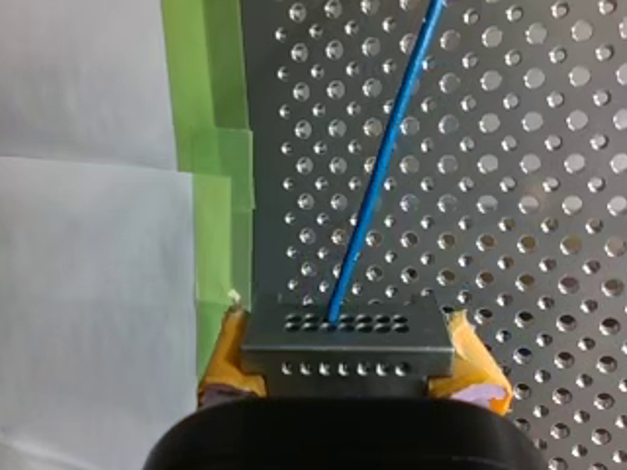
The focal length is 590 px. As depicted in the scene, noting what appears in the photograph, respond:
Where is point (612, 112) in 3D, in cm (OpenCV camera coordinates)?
(13.8, -5.7, 27.0)

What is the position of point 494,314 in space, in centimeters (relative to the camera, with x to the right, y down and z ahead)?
(9.6, 4.2, 30.8)

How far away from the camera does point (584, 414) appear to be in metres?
0.304

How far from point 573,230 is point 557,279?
0.026 meters

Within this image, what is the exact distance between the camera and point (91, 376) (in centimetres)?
44.5

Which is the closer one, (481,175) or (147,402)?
(481,175)

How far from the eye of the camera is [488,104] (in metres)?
0.289

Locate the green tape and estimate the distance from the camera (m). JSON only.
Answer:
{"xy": [214, 147], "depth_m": 0.352}

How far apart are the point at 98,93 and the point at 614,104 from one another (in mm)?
294

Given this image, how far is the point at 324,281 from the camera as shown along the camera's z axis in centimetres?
34.2

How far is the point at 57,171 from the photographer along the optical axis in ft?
1.326

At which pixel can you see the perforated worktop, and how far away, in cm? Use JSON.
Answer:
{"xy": [606, 196], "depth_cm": 27.7}

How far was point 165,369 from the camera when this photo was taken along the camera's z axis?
1.329ft

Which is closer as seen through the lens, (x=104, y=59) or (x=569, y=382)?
(x=569, y=382)

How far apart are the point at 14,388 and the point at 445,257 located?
0.379 metres

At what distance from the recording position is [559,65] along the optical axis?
0.274 metres

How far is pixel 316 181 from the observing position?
1.089 feet

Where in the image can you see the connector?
(347, 337)

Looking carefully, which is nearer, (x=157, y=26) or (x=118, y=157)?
(x=157, y=26)

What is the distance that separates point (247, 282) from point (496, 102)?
0.580 ft
